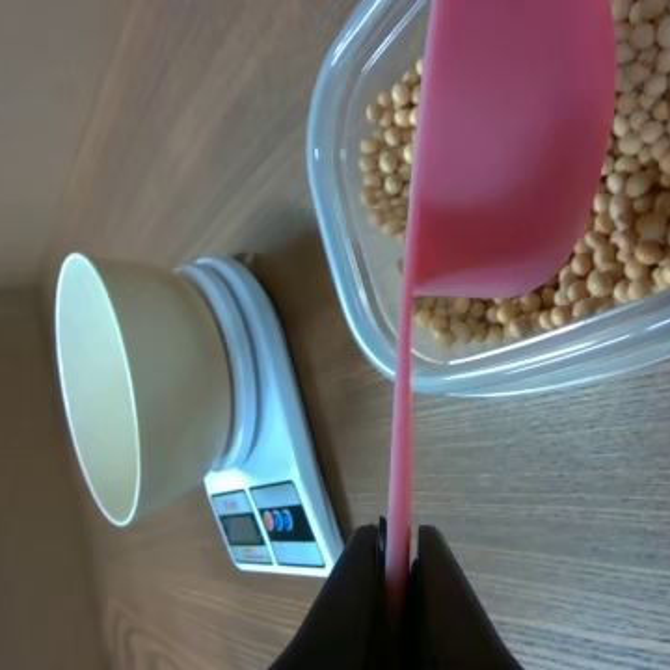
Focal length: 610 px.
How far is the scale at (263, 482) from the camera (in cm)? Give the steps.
Physical size: about 21.2 cm
Edges: (200, 259), (290, 574)
Size in pixels = sqrt((290 - 200)^2 + (574 - 259)^2) = 328 px
Distance from the camera = focal length * physical size / size in pixels = 610 * 21.2 / 328 = 39.4 cm
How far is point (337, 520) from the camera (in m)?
0.362
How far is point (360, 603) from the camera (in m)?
0.068
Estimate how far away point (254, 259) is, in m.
0.403
